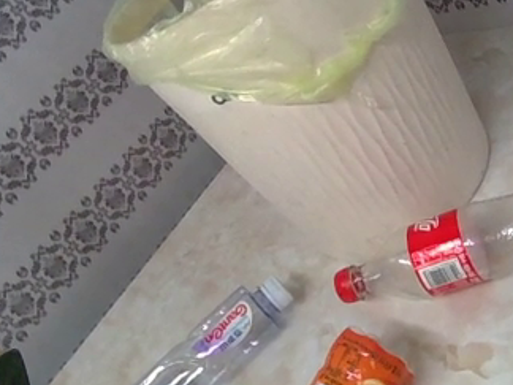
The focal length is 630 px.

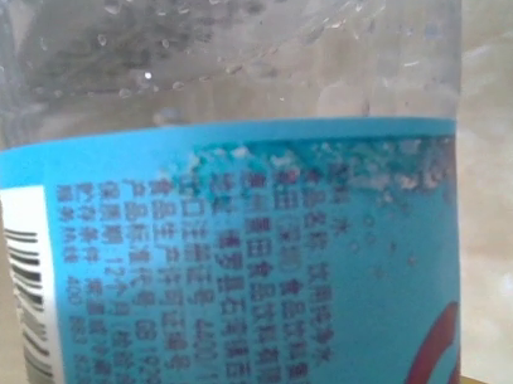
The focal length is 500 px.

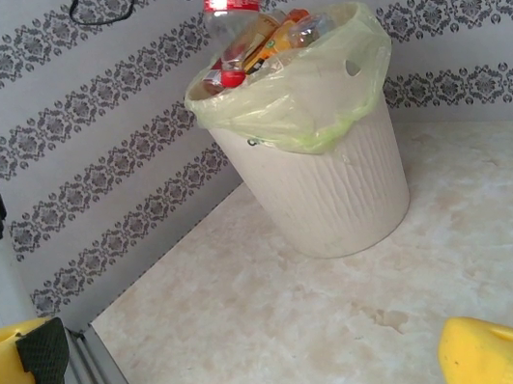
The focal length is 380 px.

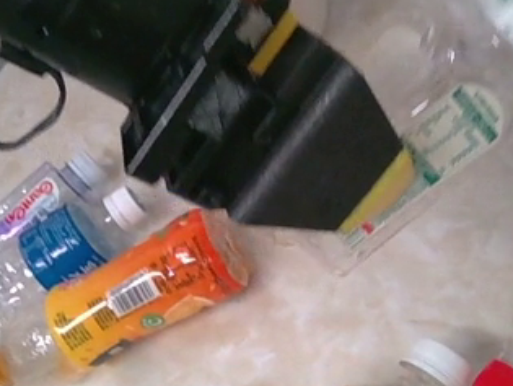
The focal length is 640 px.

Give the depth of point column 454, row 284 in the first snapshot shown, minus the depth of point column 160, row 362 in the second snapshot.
17.1 inches
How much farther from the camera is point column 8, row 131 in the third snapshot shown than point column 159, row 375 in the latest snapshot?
9.8 inches
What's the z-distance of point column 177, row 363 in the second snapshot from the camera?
2.0 inches
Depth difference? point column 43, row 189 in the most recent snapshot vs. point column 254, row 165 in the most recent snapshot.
12.7 inches
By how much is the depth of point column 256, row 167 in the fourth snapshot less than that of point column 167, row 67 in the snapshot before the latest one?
25.7 inches
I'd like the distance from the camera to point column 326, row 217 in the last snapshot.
8.1 inches
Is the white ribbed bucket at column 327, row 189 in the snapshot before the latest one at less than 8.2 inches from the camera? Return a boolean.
false
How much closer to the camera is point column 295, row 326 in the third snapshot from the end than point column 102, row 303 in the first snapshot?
34.0 inches
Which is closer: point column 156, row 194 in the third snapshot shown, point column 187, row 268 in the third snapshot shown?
point column 187, row 268 in the third snapshot shown
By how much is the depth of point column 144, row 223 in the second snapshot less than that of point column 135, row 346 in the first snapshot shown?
27.7 inches
